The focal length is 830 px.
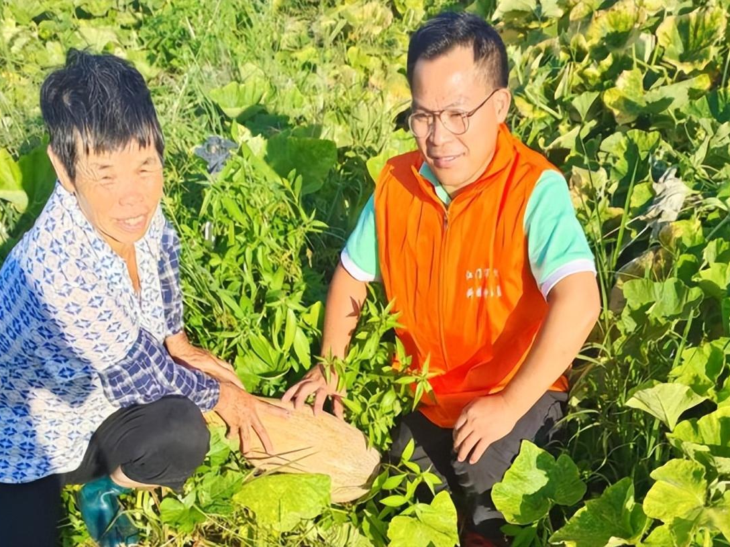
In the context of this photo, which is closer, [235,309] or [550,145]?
[235,309]

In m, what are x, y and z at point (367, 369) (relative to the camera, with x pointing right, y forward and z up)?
(0.01, 2.28, -0.26)

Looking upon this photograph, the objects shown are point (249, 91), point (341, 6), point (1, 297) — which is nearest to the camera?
point (1, 297)

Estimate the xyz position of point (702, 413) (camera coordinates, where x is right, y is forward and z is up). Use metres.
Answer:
(0.83, 2.06, -0.35)

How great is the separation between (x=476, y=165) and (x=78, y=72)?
0.91 metres

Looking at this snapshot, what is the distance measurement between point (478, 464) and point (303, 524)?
473 millimetres

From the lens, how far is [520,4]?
3722 mm

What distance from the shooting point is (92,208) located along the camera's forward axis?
1726 millimetres

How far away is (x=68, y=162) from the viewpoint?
1675mm

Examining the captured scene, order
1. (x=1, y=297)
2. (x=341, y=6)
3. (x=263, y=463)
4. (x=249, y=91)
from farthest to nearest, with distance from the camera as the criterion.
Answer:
(x=341, y=6), (x=249, y=91), (x=263, y=463), (x=1, y=297)

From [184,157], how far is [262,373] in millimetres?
1100

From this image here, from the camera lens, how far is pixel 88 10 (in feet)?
14.2

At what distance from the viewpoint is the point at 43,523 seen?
2.01 metres

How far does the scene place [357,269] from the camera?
7.46ft

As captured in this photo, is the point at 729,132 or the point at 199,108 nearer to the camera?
the point at 729,132

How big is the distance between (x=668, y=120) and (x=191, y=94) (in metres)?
1.98

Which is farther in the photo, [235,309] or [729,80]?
[729,80]

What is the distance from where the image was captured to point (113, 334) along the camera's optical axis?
1.81 meters

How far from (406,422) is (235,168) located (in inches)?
36.3

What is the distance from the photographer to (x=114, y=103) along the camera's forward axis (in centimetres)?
164

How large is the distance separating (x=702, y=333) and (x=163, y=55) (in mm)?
2818

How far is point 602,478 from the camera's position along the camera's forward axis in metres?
2.11

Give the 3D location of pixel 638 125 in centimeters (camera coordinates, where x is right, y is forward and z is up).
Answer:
(97, 295, 53)
